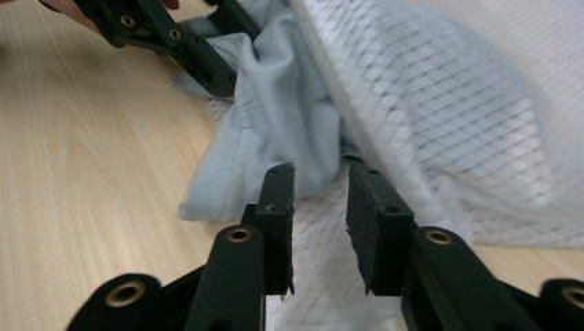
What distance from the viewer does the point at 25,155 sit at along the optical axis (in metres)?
0.19

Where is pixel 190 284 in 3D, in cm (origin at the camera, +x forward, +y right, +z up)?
(6.4, -2.1, -2.5)

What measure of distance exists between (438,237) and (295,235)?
101mm

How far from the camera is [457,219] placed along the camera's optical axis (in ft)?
0.51

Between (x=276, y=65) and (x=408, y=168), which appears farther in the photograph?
(x=276, y=65)

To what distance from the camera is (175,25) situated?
158 millimetres

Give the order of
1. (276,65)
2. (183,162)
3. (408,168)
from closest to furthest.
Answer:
(408,168)
(276,65)
(183,162)

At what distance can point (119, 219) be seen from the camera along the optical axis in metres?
0.17

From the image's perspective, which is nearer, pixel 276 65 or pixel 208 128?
pixel 276 65

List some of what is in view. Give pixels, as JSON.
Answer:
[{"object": "mesh bag", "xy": [455, 104]}]

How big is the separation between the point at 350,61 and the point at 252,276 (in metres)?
0.11

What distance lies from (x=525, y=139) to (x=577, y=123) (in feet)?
0.28

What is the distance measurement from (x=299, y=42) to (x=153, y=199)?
0.402 ft

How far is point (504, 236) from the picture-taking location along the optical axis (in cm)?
16.2

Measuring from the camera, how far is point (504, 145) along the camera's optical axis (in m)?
0.15

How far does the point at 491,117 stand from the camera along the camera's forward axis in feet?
0.50

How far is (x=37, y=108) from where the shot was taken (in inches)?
8.43

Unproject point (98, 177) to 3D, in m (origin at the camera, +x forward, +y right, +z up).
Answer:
(0.184, -0.120, -0.007)
